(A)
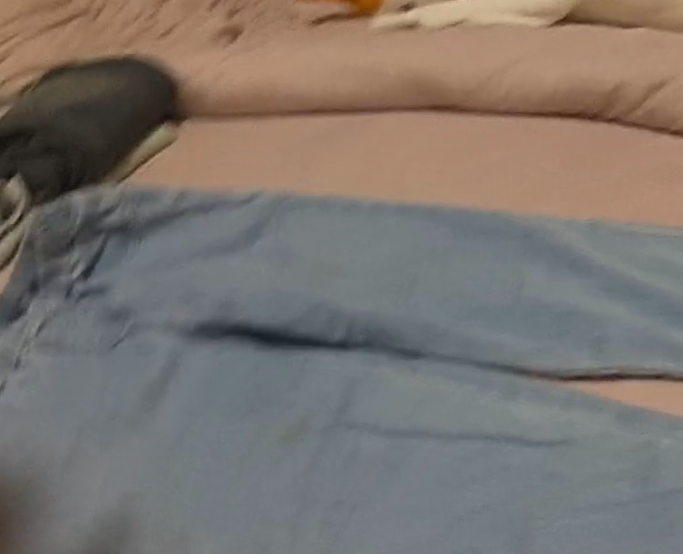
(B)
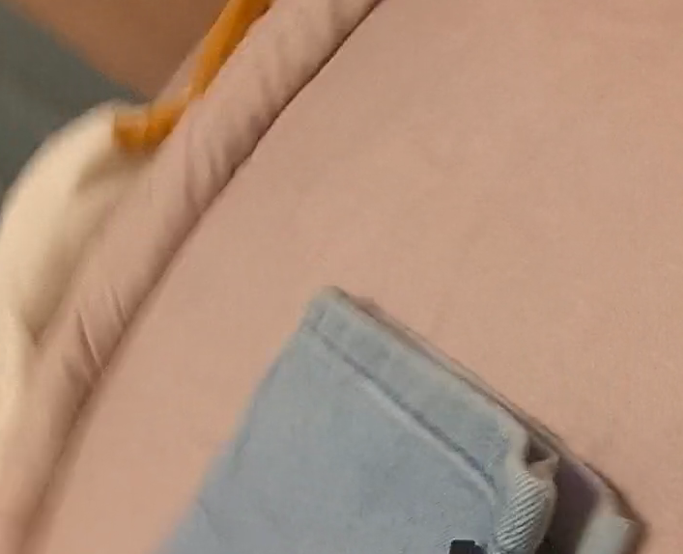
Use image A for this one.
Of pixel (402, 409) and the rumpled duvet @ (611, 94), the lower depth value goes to pixel (402, 409).
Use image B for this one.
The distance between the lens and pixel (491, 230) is 18.9 cm.
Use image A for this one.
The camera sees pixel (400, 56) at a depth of 64.8 cm.
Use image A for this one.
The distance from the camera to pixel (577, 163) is 50.6 cm.
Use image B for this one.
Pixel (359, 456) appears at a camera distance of 16.8 cm.
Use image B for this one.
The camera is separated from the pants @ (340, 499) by 16.7 cm.
